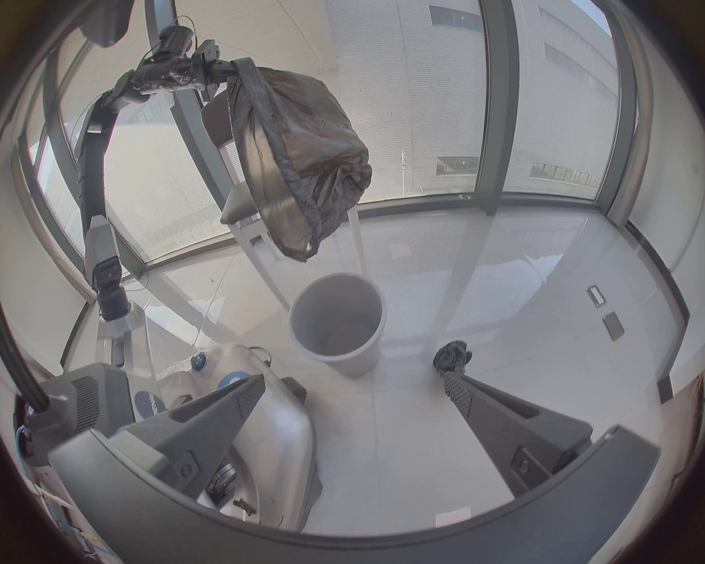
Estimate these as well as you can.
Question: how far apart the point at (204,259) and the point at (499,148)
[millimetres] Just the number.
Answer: 1889

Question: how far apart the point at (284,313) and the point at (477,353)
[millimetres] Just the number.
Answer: 714

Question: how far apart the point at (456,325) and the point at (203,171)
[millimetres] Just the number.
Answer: 1287

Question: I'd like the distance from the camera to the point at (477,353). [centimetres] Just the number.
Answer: 50.8

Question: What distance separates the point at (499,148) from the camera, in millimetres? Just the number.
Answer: 664

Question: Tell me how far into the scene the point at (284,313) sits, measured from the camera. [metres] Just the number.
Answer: 0.741

